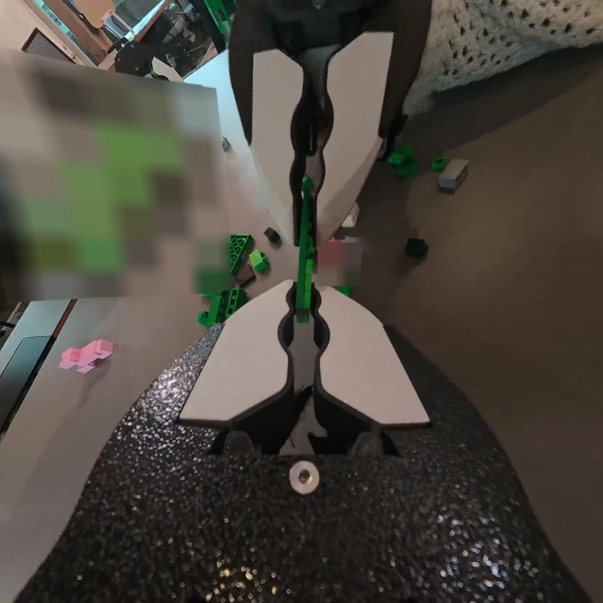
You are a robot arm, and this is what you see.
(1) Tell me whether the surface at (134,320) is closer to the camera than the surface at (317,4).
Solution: no
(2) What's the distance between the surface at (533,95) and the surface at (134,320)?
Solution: 14.8 inches
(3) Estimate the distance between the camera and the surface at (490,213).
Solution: 5.7 inches
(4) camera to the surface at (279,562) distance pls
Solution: 1.6 inches
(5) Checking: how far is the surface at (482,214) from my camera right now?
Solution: 5.8 inches
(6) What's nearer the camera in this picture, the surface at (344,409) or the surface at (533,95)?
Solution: the surface at (344,409)
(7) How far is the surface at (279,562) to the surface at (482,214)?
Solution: 7.0 inches
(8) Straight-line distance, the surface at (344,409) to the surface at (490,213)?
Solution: 5.9 inches
